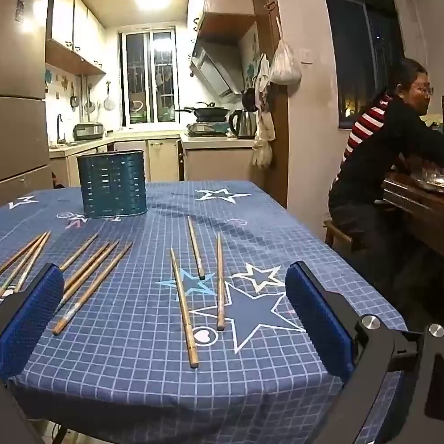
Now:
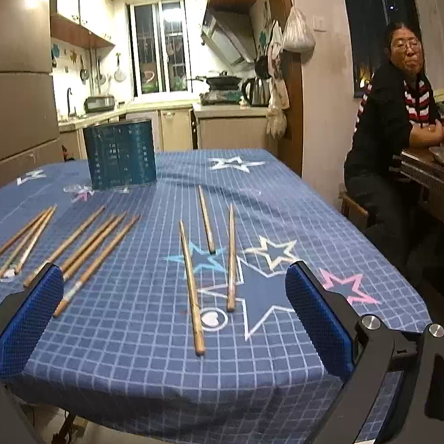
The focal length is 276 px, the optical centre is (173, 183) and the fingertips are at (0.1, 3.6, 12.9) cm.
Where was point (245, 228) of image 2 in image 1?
[232, 256]
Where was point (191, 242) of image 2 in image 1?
[181, 268]
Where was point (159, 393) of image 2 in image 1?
[158, 401]
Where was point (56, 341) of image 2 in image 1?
[58, 356]
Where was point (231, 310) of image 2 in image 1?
[221, 328]
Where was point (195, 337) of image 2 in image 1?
[189, 352]
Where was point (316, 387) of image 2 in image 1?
[302, 394]
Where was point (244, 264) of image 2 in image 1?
[232, 288]
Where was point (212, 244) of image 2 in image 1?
[201, 270]
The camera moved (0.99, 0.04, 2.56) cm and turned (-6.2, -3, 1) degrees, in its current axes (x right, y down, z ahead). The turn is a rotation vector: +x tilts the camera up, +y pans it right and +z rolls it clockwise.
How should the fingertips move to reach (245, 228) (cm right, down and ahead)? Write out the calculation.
Same point in image 1: (232, 256)
Lens distortion: small
Corrected for the turn = (232, 256) rotated by (6.2, 3, -1) degrees = (247, 224)
Parallax in y = 224 − 228 = -4 px, too small to triangulate
Depth ≈ 36.0 cm
Right of the camera ≈ 9.8 cm
Down from the camera ≈ 6.1 cm
From the fingertips = (right, down, depth) − fingertips = (9.8, 6.1, 36.0) − (0.1, 3.6, 12.9) = (9.7, 2.5, 23.1) cm
Would closing now pinch that exact spot? no
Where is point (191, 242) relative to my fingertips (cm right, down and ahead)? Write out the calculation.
Same point in image 1: (181, 268)
Lens distortion: small
Corrected for the turn = (181, 268) rotated by (6.2, 3, -1) degrees = (196, 236)
Parallax in y = 236 − 242 = -6 px, too small to triangulate
Depth ≈ 34.4 cm
Right of the camera = (x − centre x) × depth ÷ focal length = (191 − 173) × 34.4 ÷ 276 = 2.2 cm
Down from the camera = (y − centre y) × depth ÷ focal length = (242 − 183) × 34.4 ÷ 276 = 7.4 cm
From the fingertips = (right, down, depth) − fingertips = (2.2, 7.4, 34.4) − (0.1, 3.6, 12.9) = (2.1, 3.8, 21.5) cm
Would closing now pinch that exact spot? no
